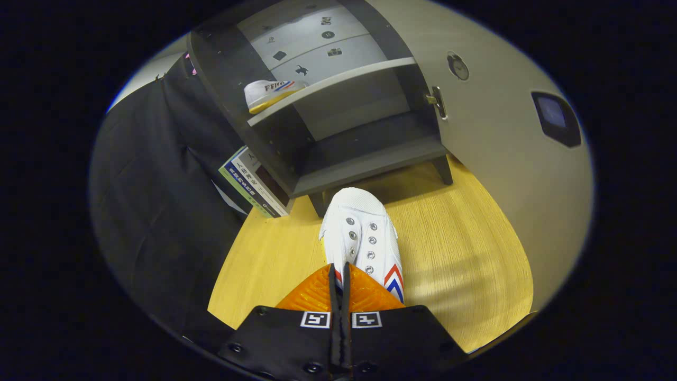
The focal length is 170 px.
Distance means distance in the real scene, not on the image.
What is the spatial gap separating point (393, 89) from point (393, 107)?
0.070 metres

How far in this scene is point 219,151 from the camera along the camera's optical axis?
623mm

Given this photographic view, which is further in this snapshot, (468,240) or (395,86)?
(395,86)

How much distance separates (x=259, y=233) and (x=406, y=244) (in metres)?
0.419

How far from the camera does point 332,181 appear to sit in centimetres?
35.2

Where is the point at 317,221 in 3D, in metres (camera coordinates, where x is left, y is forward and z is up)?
(0.064, 0.419, -0.069)

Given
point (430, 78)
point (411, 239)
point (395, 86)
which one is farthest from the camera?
point (395, 86)

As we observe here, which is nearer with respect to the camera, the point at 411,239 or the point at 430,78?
the point at 430,78

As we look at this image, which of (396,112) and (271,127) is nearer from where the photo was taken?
(271,127)

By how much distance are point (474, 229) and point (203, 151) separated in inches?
40.59

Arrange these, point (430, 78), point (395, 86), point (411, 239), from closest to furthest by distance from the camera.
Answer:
1. point (430, 78)
2. point (411, 239)
3. point (395, 86)

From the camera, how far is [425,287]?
212mm

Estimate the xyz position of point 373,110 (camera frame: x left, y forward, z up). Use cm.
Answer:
(-9.3, 47.2, 30.8)

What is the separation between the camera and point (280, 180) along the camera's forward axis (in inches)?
13.01

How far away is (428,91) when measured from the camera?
224 mm

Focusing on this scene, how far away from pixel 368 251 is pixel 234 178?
16.33 inches

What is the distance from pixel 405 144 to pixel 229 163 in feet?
1.391

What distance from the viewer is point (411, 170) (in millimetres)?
414

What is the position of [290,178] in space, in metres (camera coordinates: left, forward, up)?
(0.115, 0.366, 0.049)

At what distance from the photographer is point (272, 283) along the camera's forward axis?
327mm

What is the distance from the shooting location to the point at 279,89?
0.799 ft

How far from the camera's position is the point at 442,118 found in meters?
0.226
